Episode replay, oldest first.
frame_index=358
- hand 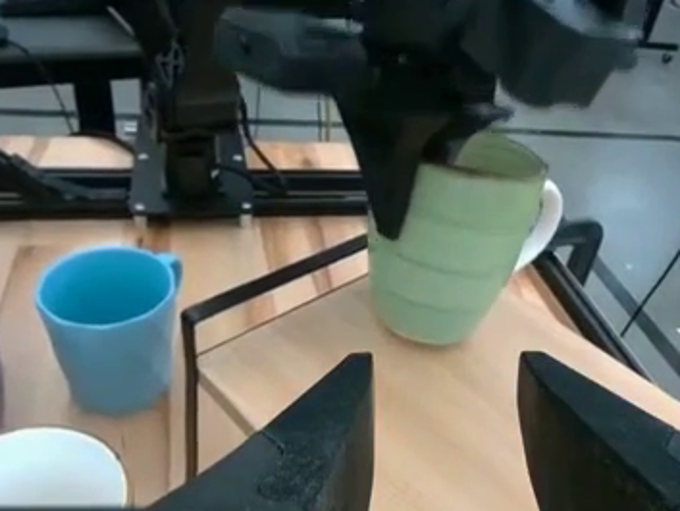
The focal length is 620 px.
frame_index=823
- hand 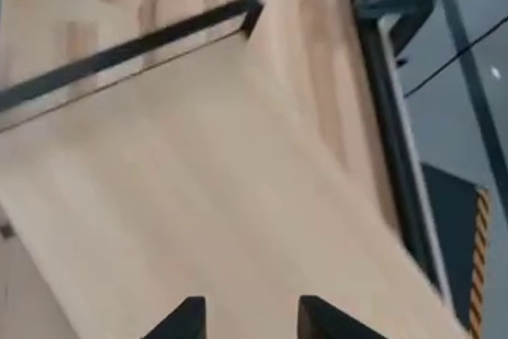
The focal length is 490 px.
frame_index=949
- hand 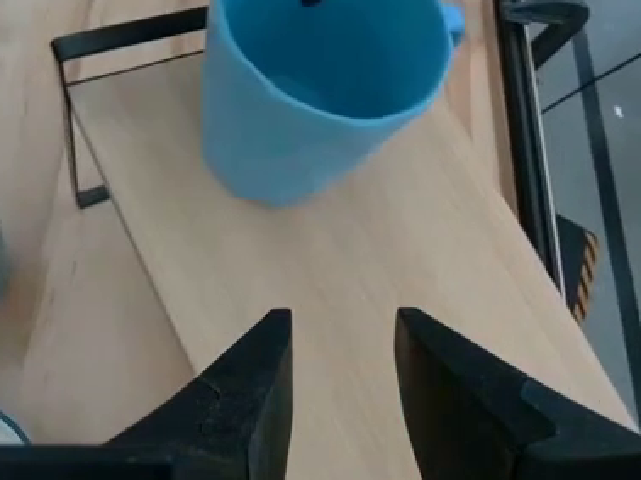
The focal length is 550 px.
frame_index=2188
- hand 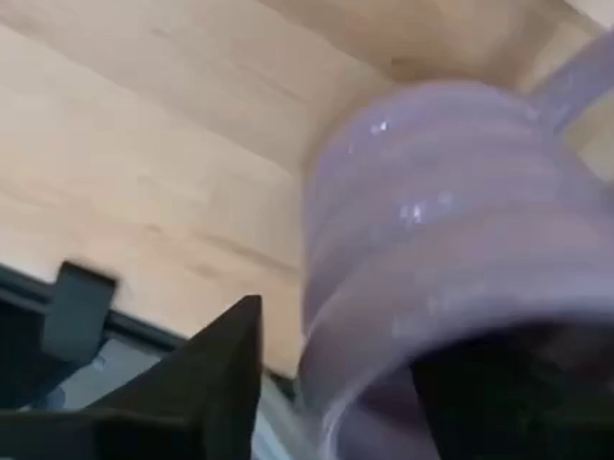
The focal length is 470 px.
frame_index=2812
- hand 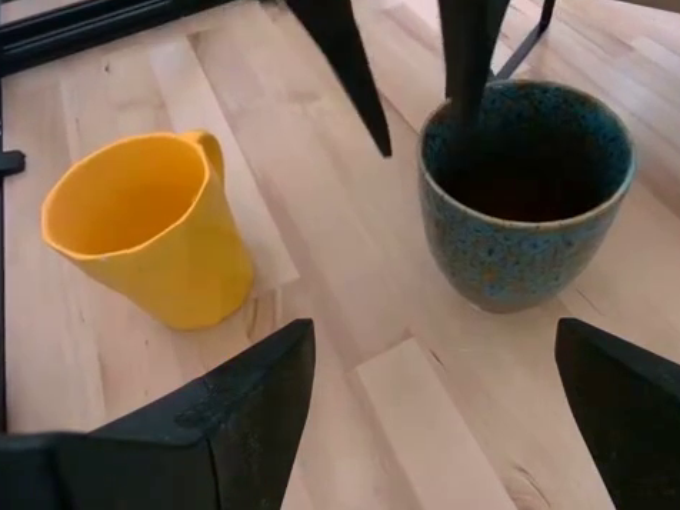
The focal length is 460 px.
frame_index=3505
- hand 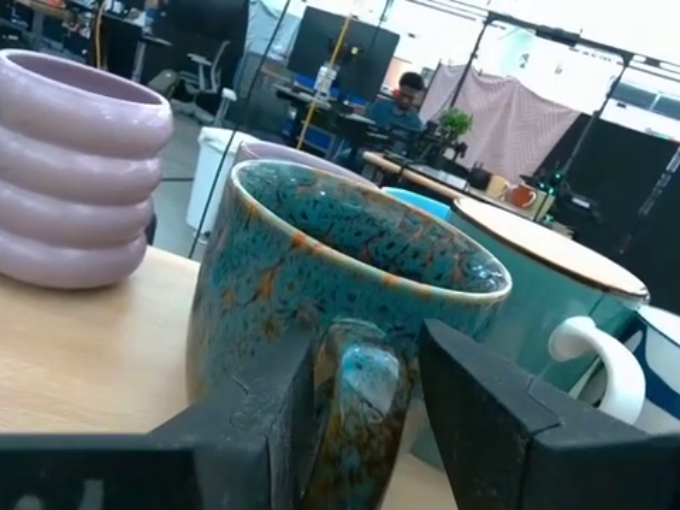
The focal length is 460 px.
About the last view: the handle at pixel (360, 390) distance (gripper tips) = 3 cm
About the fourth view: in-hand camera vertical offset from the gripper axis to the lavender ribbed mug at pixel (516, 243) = up by 3 cm
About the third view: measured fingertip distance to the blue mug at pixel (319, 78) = 18 cm
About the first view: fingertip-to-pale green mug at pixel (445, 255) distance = 21 cm
